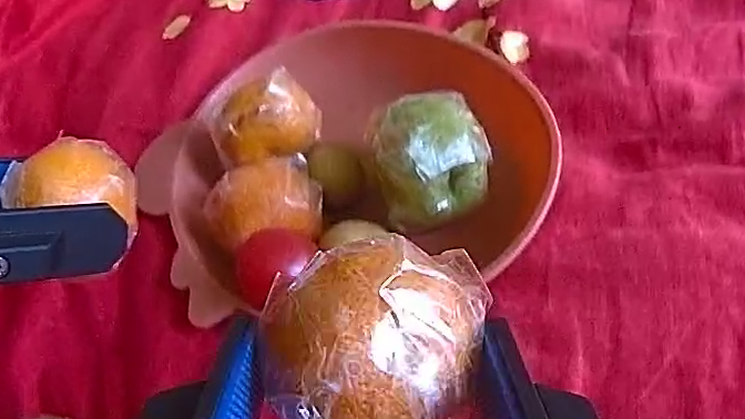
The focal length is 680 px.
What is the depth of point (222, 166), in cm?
27.0
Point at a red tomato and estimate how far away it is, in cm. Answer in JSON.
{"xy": [255, 262], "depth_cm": 21.0}
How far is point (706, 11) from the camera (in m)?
0.27
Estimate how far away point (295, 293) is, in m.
0.11
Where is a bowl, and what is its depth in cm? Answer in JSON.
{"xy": [360, 67], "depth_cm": 28.6}
